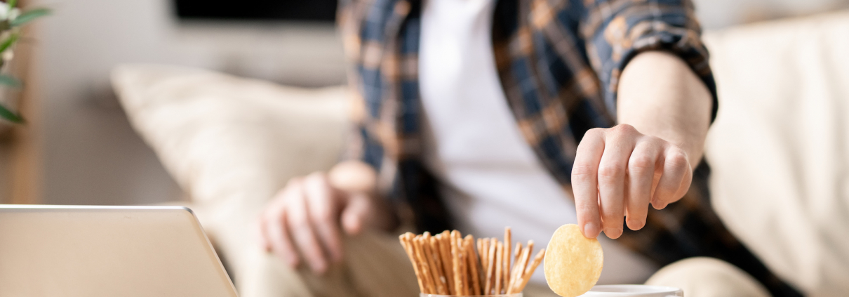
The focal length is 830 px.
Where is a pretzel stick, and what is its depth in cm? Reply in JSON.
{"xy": [506, 255], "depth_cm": 63.9}
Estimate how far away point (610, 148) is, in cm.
53.3
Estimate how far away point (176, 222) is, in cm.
57.5
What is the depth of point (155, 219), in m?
0.572
